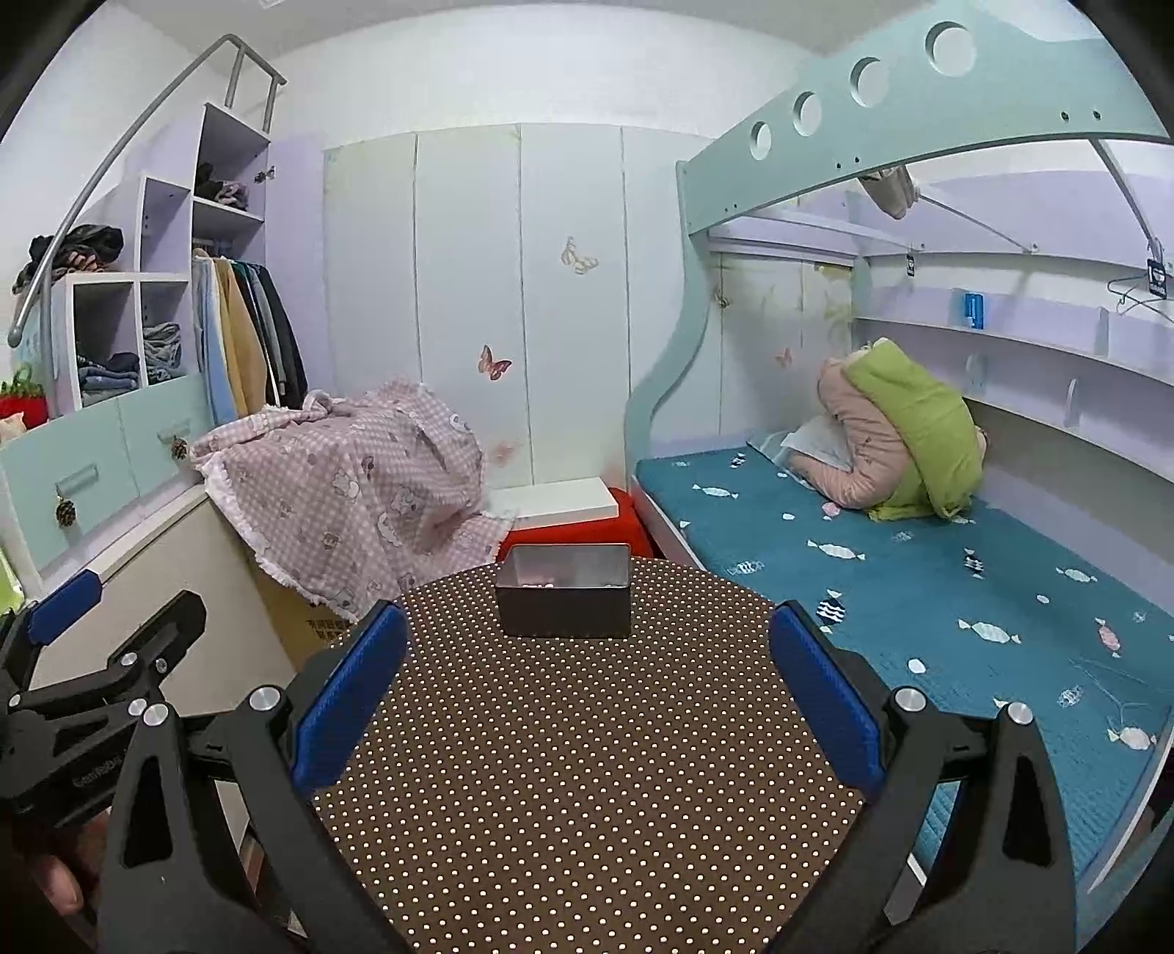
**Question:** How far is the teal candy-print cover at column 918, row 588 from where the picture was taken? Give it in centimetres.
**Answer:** About 86.8 cm.

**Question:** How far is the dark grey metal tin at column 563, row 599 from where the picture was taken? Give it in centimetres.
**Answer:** About 45.3 cm.

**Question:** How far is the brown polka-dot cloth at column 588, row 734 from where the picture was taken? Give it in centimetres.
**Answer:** About 34.5 cm.

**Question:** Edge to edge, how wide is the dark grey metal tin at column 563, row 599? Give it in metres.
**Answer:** Somewhere near 0.140 m.

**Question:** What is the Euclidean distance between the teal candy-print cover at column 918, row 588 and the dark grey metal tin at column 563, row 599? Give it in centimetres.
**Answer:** Approximately 94.5 cm.

